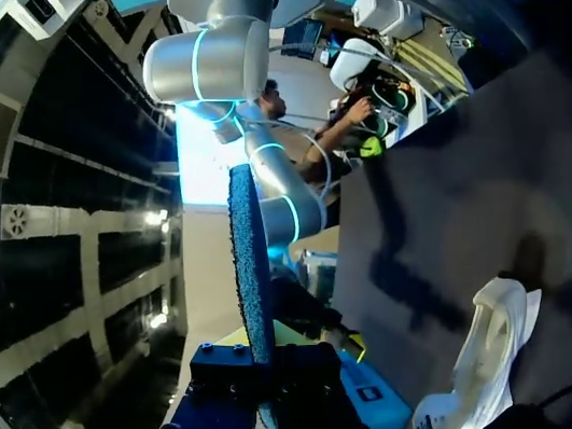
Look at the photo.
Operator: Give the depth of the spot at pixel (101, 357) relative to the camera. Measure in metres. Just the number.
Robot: 2.82
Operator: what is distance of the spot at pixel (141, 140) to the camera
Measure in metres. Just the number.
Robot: 4.79
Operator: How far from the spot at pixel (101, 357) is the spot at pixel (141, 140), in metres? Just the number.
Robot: 5.25
